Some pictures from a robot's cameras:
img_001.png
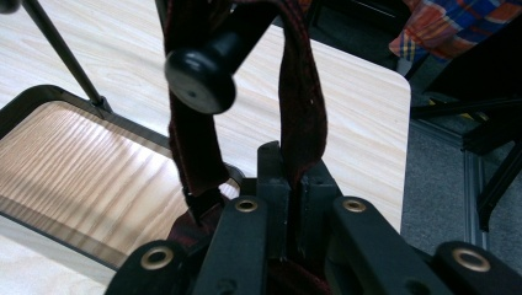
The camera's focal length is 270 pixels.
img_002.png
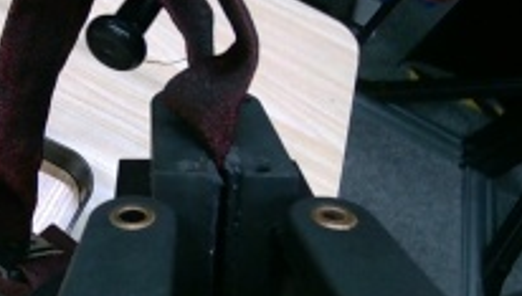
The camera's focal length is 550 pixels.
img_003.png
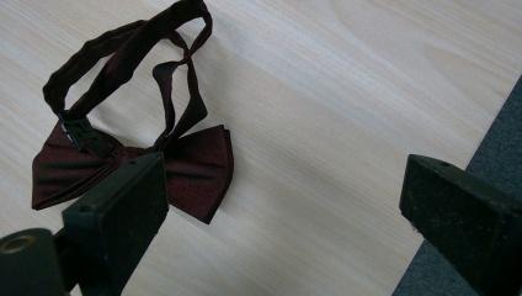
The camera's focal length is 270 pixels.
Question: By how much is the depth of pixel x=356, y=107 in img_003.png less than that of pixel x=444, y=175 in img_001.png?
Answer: 90.4 centimetres.

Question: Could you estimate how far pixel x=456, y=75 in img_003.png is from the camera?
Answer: Approximately 16.6 centimetres.

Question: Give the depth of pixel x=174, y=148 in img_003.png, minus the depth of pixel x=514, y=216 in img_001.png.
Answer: -86.8 centimetres.

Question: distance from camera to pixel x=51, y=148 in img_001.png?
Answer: Approximately 21.9 centimetres.

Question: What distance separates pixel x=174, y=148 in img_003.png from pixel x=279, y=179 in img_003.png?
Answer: Approximately 6.7 centimetres.

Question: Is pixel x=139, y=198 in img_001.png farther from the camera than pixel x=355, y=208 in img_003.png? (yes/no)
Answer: Yes.

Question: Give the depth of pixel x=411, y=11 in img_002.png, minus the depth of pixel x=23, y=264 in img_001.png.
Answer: 146.8 centimetres.

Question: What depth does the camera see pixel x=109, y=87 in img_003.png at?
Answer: Approximately 14.8 centimetres.

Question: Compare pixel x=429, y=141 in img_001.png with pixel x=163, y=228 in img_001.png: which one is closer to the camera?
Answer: Pixel x=163, y=228 in img_001.png.

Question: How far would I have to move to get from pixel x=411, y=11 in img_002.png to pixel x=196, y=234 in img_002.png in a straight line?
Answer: Approximately 167.9 centimetres.

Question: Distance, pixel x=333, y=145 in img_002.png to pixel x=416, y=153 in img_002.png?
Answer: Approximately 104.8 centimetres.

